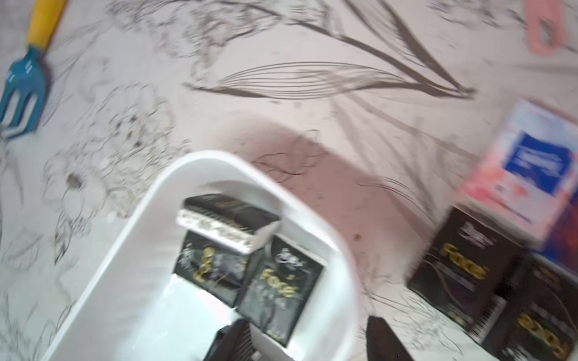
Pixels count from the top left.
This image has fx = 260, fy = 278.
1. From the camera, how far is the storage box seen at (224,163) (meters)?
Depth: 0.194 m.
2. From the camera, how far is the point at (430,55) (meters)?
Depth: 0.218 m.
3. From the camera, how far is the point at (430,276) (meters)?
Depth: 0.170 m.
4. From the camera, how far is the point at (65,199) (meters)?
Depth: 0.309 m.
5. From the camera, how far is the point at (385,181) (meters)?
Depth: 0.211 m.
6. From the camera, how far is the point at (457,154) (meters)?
Depth: 0.198 m.
